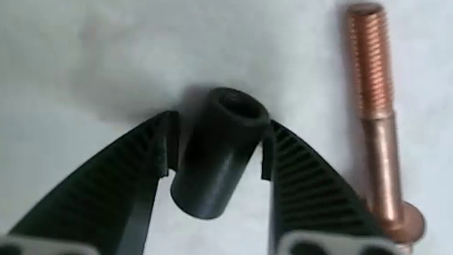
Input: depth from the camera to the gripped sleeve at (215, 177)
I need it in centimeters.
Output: The camera is 12.3 cm from the gripped sleeve at (215, 177).
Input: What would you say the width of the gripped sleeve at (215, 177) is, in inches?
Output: Maybe 0.7 in.
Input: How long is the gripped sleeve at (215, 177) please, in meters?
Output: I make the gripped sleeve at (215, 177) about 0.042 m.
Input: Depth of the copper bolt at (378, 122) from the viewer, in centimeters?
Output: Around 11.2 cm.
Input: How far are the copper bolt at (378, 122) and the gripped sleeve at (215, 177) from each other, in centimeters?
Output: Roughly 4.9 cm.
